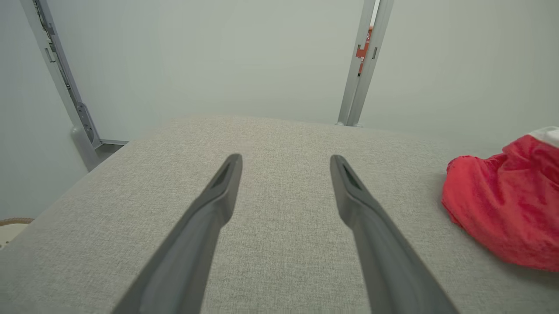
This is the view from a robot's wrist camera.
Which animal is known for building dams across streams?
The beaver.
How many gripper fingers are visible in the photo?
Two gripper fingers.
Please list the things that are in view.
Gripper fingers, pale surface, red cloth-like item, whitish panels, metal uprights.
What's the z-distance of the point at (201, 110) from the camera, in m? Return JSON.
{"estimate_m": 0.778}
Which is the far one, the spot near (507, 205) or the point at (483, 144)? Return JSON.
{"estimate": "point at (483, 144)"}
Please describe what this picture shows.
The picture shows two grey gripper fingers extending over a pale, textured surface, with a crumpled red cloth-like item at the right and whitish panels with metal uprights in the background.
